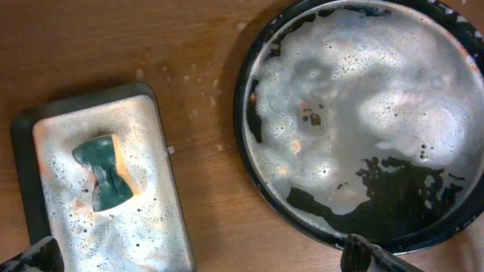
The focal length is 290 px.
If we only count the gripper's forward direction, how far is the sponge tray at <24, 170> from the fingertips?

24.6 centimeters

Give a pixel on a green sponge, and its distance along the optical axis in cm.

<103, 173>, 34.7 centimeters

